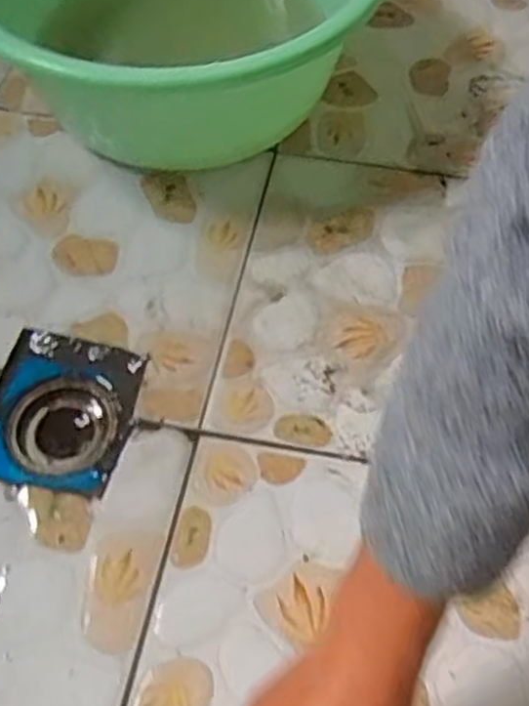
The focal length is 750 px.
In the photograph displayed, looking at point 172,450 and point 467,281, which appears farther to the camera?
point 172,450

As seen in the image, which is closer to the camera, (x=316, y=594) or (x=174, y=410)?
(x=316, y=594)

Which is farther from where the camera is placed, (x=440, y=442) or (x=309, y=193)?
(x=309, y=193)

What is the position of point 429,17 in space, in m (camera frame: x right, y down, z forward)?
(0.191, -0.388, 0.829)

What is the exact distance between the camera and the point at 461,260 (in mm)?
297

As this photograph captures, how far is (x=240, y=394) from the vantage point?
0.604 m

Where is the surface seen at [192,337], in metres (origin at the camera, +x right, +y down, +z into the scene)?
(-0.059, -0.015, 0.632)

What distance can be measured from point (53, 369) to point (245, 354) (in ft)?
0.522

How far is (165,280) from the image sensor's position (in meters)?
0.661

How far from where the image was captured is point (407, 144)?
29.12 inches

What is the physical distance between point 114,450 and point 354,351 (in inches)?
8.18

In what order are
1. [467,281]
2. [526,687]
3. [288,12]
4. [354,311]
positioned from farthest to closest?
[288,12] → [354,311] → [526,687] → [467,281]

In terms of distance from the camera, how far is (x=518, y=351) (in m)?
0.278

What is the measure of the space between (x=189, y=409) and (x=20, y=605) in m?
0.181

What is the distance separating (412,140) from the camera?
0.743 meters

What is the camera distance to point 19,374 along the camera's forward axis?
622 millimetres

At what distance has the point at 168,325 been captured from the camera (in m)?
0.637

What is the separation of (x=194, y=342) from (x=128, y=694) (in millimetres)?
263

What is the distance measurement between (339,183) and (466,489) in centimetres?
46.2

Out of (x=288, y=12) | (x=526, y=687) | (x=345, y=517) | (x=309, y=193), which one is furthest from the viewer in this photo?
(x=288, y=12)

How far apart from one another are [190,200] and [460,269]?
1.499 feet

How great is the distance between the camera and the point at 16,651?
516 mm

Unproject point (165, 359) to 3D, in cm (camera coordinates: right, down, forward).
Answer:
(-8.1, 0.4, 62.2)
